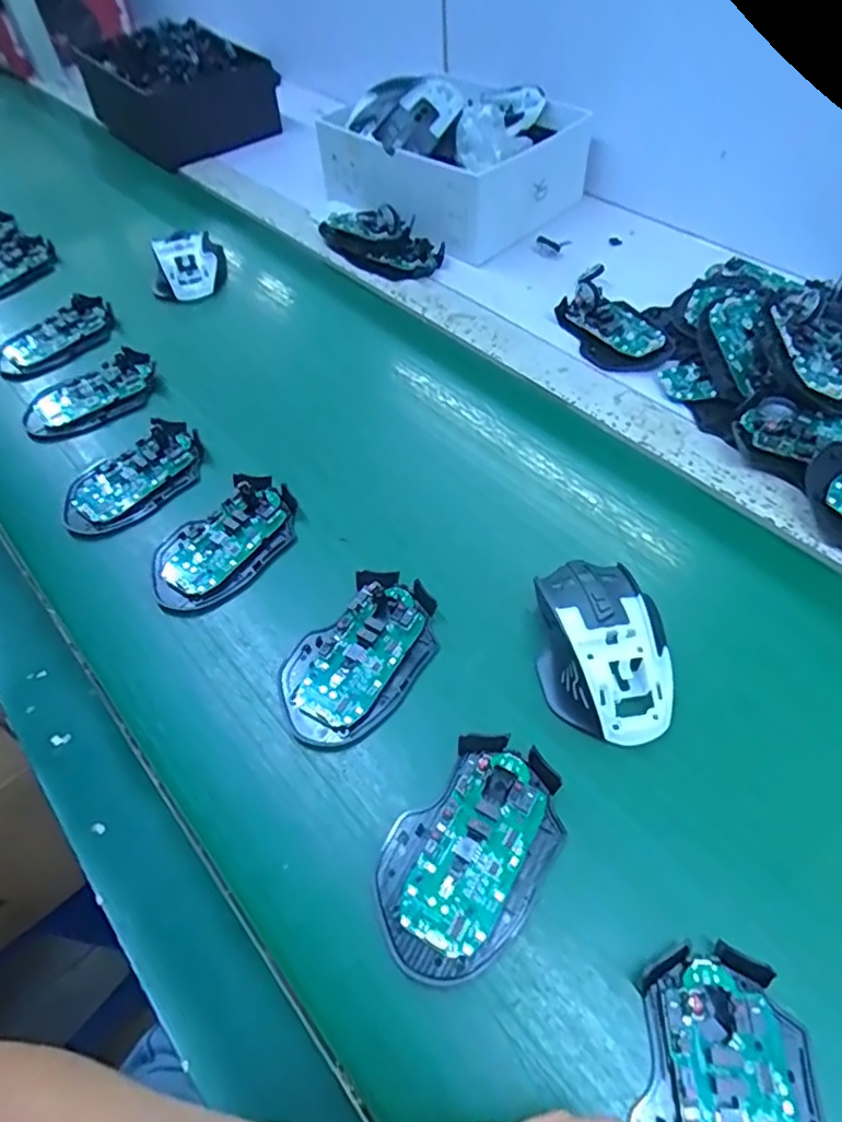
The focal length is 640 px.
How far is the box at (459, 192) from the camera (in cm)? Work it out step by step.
Edges: (316, 129), (582, 193)
Actual span ≈ 30.4 cm
Span in the image = √((582 − 316)² + (193 − 129)²) = 274 px
Distance from the camera = focal length × actual span ÷ span in the image = 640 × 30.4 ÷ 274 = 71.0 cm
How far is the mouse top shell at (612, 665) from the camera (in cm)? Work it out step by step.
Edges: (620, 564), (621, 748)
Actual span ≈ 10.9 cm
Span in the image = √((621 − 620)² + (748 − 564)²) = 184 px
Distance from the camera = focal length × actual span ÷ span in the image = 640 × 10.9 ÷ 184 = 37.9 cm
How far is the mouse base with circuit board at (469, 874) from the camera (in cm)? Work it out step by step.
Edges: (535, 748), (421, 983)
Actual span ≈ 13.2 cm
Span in the image = √((535 − 421)² + (983 − 748)²) = 261 px
Distance from the camera = focal length × actual span ÷ span in the image = 640 × 13.2 ÷ 261 = 32.4 cm
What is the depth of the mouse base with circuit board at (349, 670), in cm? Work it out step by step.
Edges: (422, 585), (296, 737)
Actual span ≈ 12.0 cm
Span in the image = √((422 − 296)² + (737 − 585)²) = 197 px
Distance from the camera = focal length × actual span ÷ span in the image = 640 × 12.0 ÷ 197 = 39.0 cm
